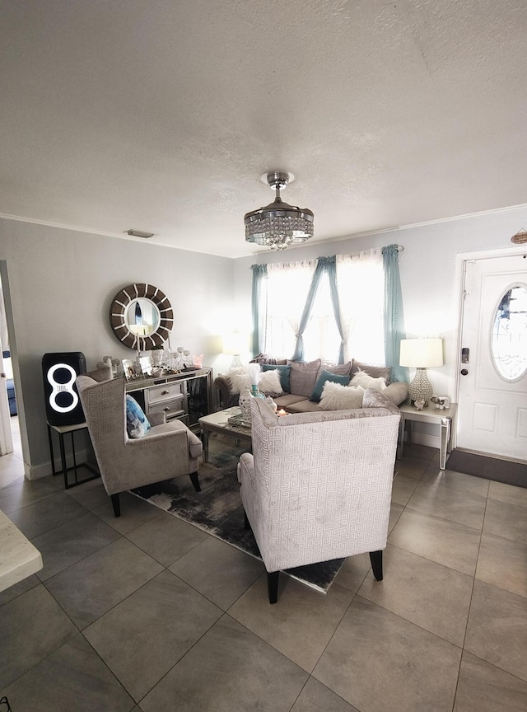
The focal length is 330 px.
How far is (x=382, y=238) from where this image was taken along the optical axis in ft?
13.3

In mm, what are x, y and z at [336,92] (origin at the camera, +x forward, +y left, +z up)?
(1460, -321, 1160)

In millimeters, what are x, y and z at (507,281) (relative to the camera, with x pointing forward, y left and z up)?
(3338, -2461, 751)

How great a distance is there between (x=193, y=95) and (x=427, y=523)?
10.0ft

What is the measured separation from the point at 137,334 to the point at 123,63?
10.5ft

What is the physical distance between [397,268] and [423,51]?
2.84m

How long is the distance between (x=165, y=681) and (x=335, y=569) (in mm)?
1105

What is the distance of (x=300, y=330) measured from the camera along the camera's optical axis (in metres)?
4.79

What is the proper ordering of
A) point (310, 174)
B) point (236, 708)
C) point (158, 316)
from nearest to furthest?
point (236, 708), point (310, 174), point (158, 316)

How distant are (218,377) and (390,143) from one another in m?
3.34

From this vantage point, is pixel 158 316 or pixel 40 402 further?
pixel 158 316

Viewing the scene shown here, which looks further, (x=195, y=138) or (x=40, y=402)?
(x=40, y=402)

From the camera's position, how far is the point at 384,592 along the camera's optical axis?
191 cm

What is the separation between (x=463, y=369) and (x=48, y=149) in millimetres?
4075

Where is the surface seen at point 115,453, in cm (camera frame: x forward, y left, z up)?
(260, 116, -77)

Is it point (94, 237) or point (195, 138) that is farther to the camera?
point (94, 237)

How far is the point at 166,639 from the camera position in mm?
1653

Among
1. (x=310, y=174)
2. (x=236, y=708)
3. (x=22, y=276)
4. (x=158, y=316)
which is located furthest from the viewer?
(x=158, y=316)

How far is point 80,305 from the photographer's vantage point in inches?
143

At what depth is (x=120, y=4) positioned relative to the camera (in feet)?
3.34

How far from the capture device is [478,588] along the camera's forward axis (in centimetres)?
192

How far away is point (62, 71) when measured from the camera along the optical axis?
4.28ft

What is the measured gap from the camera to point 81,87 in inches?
55.2
